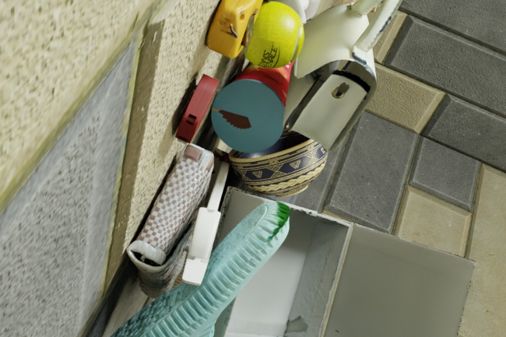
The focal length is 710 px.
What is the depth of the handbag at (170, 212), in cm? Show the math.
Opposite edges: (193, 144), (145, 294)
Physical size across the view ≈ 15.9 cm
Apparent size = sqrt((193 - 145)^2 + (294 - 144)^2) = 157 px
Distance from the camera = focal length * physical size / apparent size = 710 * 15.9 / 157 = 71.9 cm
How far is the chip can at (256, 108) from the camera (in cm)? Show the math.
Opposite edges: (249, 64), (249, 153)
Physical size across the view ≈ 10.7 cm
Apparent size = 153 - 64 = 89 px
Distance from the camera = focal length * physical size / apparent size = 710 * 10.7 / 89 = 85.4 cm
